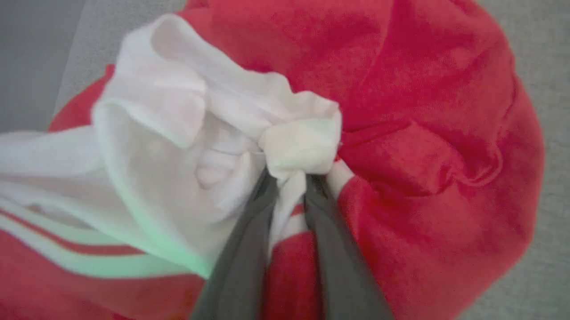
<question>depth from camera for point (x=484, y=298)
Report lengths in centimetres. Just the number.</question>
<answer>8.8</answer>
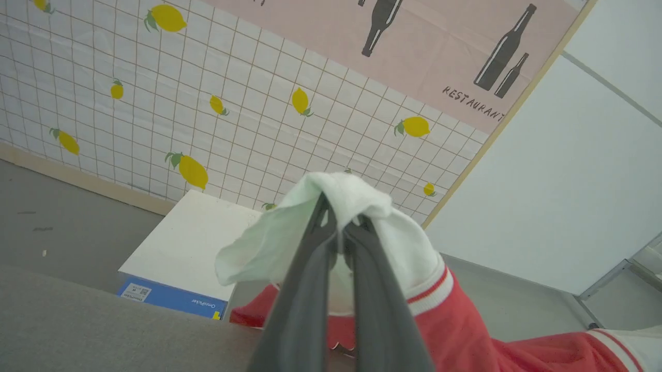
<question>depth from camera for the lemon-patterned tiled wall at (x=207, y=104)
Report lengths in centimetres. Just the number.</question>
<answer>59.4</answer>
